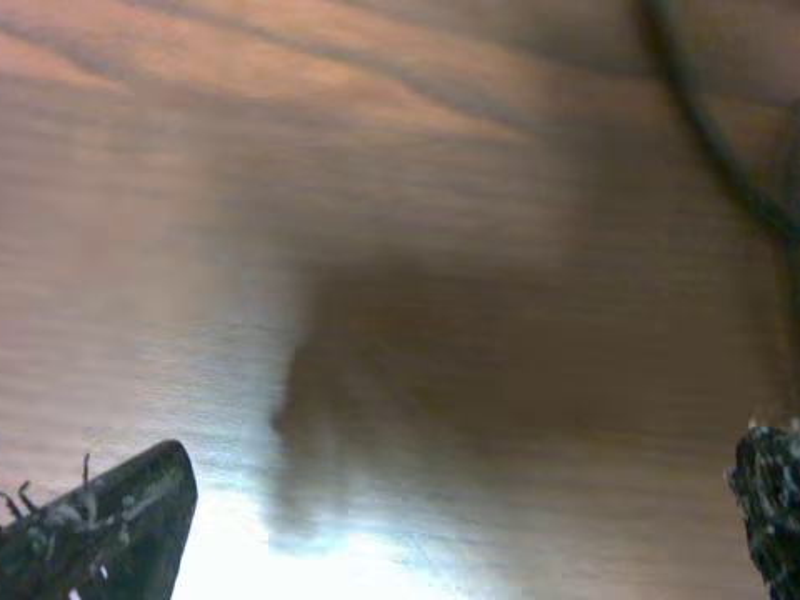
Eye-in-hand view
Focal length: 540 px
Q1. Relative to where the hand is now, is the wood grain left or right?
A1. left

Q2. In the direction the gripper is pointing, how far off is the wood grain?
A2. 2.2 inches

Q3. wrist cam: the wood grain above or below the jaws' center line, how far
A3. up 1.1 inches

